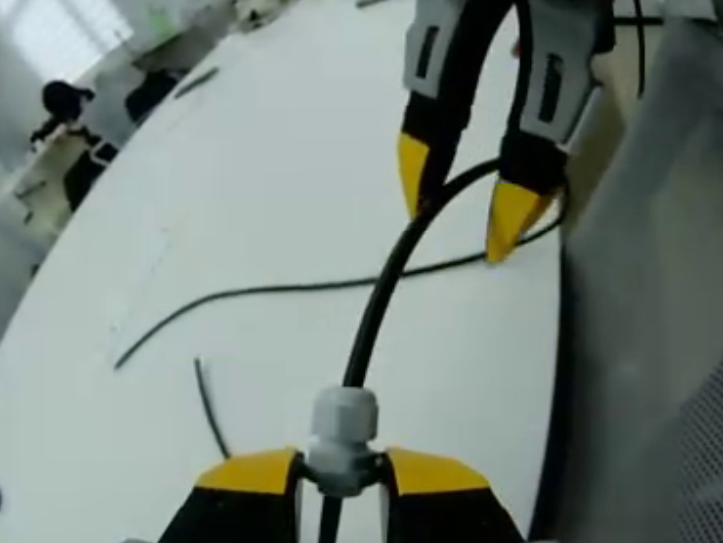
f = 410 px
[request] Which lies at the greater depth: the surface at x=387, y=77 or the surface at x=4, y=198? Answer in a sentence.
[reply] Between the surface at x=387, y=77 and the surface at x=4, y=198, the greater distance from the camera belongs to the surface at x=4, y=198.
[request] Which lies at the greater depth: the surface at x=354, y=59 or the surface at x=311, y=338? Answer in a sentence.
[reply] Between the surface at x=354, y=59 and the surface at x=311, y=338, the greater distance from the camera belongs to the surface at x=354, y=59.
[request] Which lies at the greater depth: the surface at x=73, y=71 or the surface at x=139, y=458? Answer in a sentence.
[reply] Between the surface at x=73, y=71 and the surface at x=139, y=458, the greater distance from the camera belongs to the surface at x=73, y=71.
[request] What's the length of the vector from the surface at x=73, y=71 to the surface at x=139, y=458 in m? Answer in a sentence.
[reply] A string stretched from the surface at x=73, y=71 to the surface at x=139, y=458 would measure 3.630 meters.
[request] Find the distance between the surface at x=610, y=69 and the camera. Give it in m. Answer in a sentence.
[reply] In camera coordinates, the surface at x=610, y=69 has a depth of 1.548 meters.
